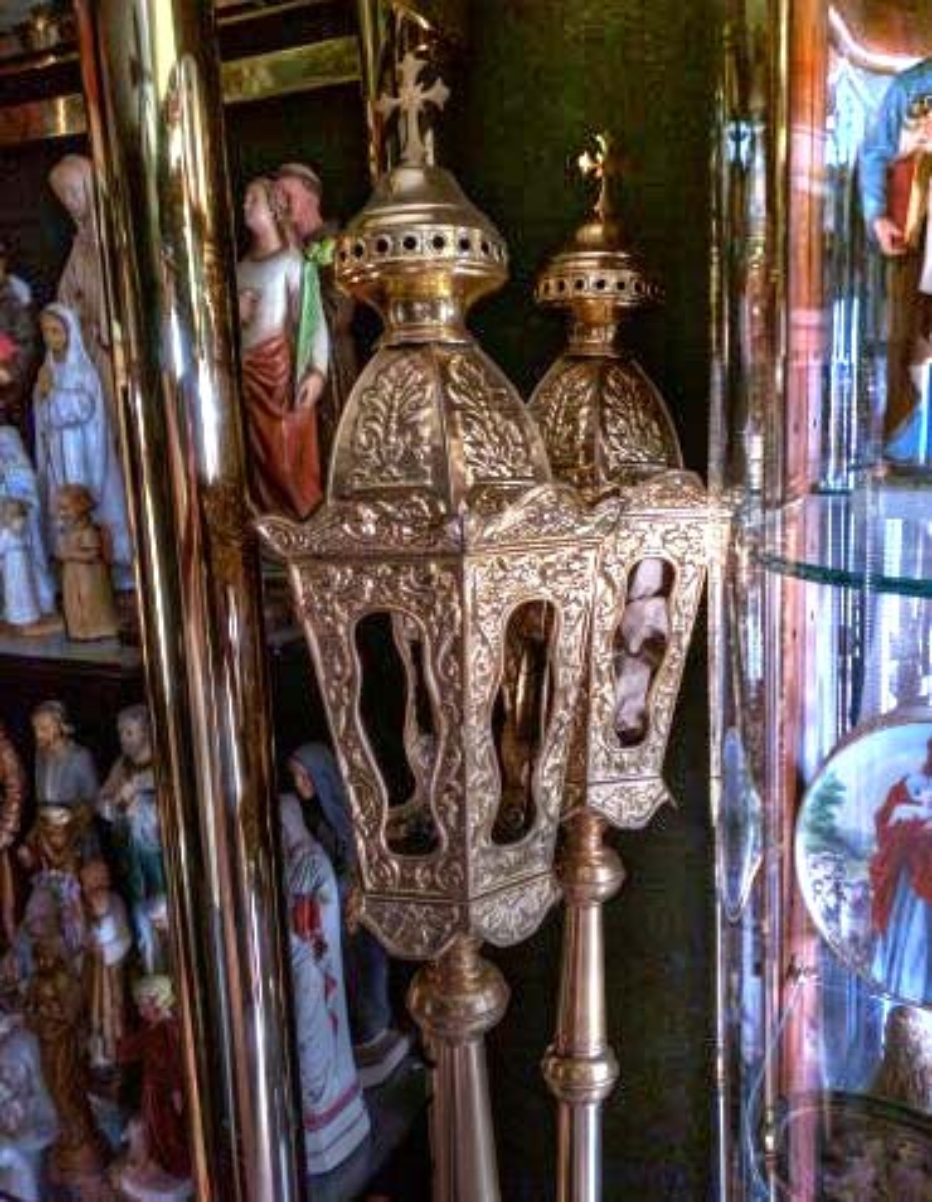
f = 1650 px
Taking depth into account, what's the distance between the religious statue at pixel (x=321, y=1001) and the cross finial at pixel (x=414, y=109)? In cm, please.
69.8 cm
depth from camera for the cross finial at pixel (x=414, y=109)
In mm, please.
1039 mm
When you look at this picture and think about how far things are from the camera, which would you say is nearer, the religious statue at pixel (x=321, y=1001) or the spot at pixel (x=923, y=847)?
the spot at pixel (x=923, y=847)
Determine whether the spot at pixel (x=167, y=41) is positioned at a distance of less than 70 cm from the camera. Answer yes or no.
no
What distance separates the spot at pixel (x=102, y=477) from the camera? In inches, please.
54.1 in
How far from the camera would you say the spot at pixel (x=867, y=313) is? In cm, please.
98.8 cm
